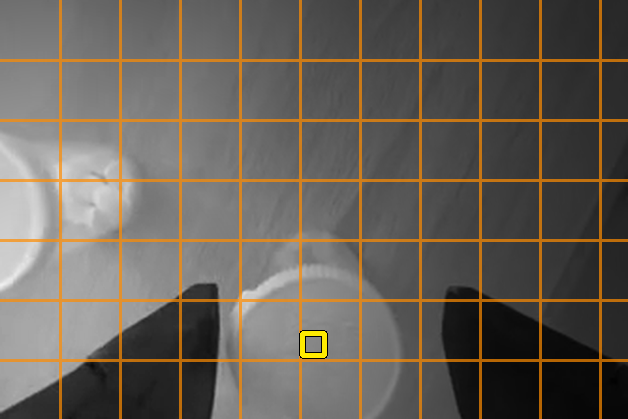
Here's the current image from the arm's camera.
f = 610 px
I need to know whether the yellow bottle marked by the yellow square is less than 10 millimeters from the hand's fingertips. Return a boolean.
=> false
